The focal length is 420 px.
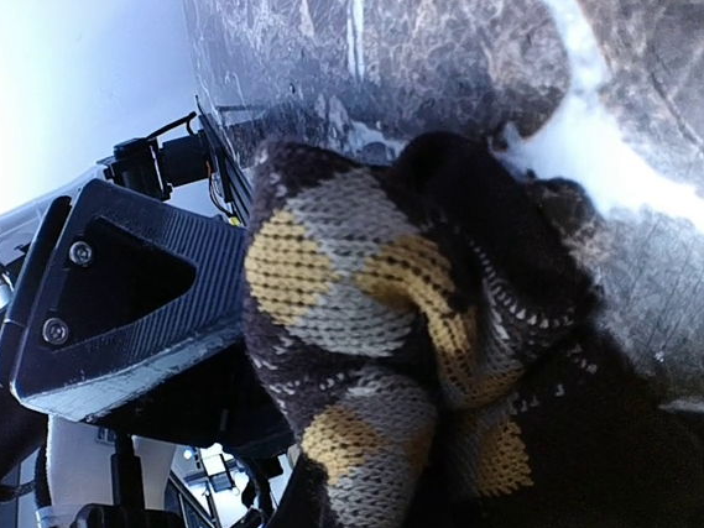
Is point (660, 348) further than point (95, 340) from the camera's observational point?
No

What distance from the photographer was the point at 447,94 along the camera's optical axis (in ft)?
0.228

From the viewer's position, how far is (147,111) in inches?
25.75

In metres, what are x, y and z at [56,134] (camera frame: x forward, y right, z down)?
(0.598, -0.523, -0.225)

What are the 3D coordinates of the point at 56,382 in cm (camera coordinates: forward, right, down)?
(7.8, -6.7, 2.7)

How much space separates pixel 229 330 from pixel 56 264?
6.3 centimetres

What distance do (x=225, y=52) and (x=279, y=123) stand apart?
13.9 cm

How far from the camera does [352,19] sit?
0.300ft

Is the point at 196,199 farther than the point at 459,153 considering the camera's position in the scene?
Yes

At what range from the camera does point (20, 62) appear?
0.498m

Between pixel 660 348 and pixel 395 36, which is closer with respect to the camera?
pixel 660 348

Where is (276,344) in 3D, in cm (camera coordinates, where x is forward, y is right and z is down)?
(6.4, -1.2, 1.2)

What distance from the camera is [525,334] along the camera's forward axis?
5.5cm

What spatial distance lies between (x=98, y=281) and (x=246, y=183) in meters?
0.245

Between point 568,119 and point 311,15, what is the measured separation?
0.095 m

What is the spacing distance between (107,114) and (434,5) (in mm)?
747

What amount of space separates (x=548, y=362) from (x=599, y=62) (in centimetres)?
4.3

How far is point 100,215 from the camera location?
3.81 inches

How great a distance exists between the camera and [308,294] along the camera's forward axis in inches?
2.29

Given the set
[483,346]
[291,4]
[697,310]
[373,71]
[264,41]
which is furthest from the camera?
[264,41]

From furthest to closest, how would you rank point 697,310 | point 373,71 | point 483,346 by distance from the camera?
point 373,71, point 483,346, point 697,310

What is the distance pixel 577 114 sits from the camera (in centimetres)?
4.6

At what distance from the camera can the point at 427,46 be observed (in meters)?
0.070
